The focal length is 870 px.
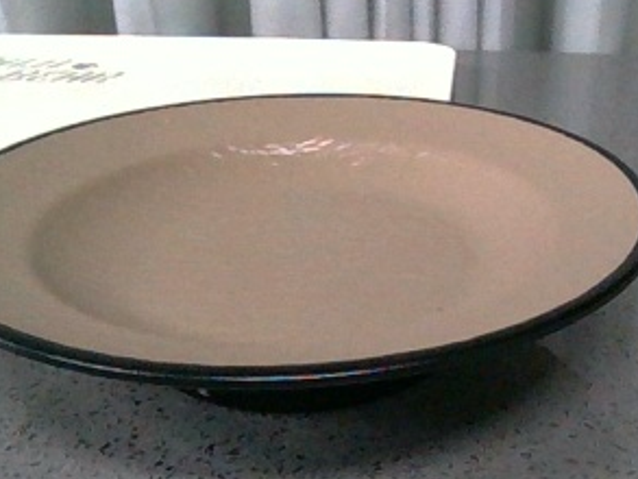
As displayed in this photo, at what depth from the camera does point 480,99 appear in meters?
0.57

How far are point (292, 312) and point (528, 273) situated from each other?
74 mm

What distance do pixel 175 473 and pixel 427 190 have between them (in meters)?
0.15

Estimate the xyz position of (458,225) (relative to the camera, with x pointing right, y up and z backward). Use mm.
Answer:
(50, 5, -309)

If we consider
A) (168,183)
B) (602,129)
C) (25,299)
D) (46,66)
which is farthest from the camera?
(46,66)

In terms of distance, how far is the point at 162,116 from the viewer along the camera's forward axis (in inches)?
14.06

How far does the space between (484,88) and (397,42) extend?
11.5cm

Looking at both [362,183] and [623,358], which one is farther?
[362,183]

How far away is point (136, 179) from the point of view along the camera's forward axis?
12.95 inches

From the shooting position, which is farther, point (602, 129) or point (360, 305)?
point (602, 129)

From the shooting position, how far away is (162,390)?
10.28 inches

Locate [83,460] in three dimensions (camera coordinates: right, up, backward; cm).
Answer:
(-6.2, -5.9, -23.2)

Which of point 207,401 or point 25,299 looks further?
point 207,401

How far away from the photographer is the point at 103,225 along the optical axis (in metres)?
0.30

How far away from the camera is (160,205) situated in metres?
0.33

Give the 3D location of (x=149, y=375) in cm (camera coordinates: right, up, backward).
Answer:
(-3.5, -2.9, -18.4)

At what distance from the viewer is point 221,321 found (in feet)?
0.89

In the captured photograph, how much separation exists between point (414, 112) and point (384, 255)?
0.08 meters

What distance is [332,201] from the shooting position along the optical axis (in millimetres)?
340

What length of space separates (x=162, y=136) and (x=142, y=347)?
16.4 centimetres

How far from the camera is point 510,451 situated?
226 mm

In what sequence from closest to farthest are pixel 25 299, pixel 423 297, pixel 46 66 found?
pixel 25 299, pixel 423 297, pixel 46 66

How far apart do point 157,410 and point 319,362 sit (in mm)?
87
